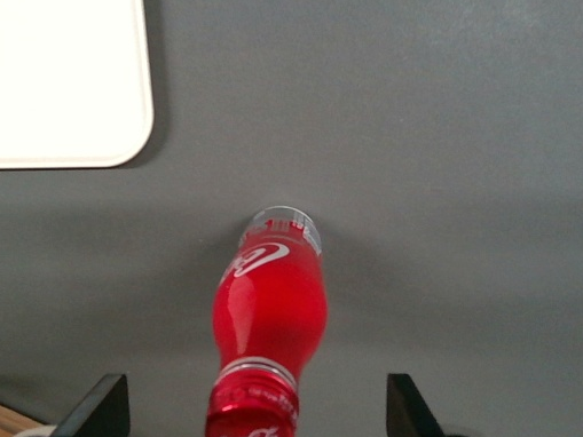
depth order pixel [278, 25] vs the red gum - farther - Not found.
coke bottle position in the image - [266, 340]
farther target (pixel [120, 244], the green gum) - Green gum not visible.
